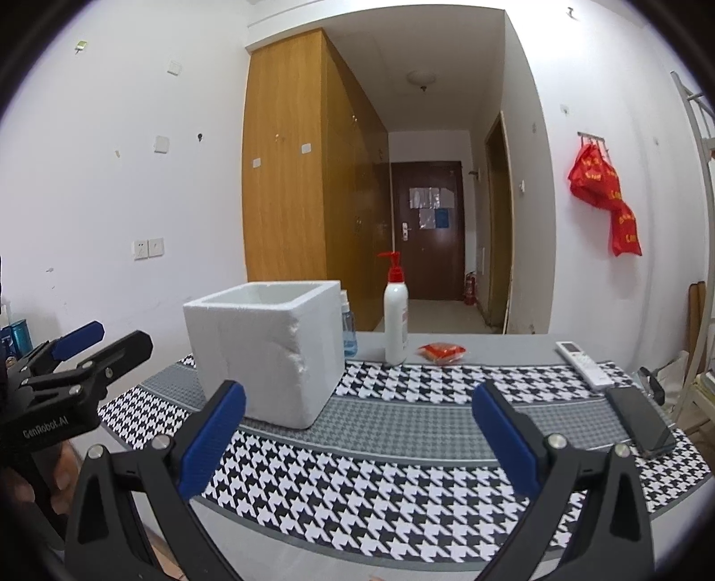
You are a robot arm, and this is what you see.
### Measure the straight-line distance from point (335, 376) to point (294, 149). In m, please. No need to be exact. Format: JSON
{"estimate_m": 1.5}

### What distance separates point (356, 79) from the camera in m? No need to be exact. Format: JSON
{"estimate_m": 2.0}

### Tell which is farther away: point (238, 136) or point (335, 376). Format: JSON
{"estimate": "point (238, 136)"}

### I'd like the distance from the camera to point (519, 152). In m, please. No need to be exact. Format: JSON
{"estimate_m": 1.4}

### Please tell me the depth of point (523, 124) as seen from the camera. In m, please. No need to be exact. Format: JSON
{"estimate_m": 1.2}

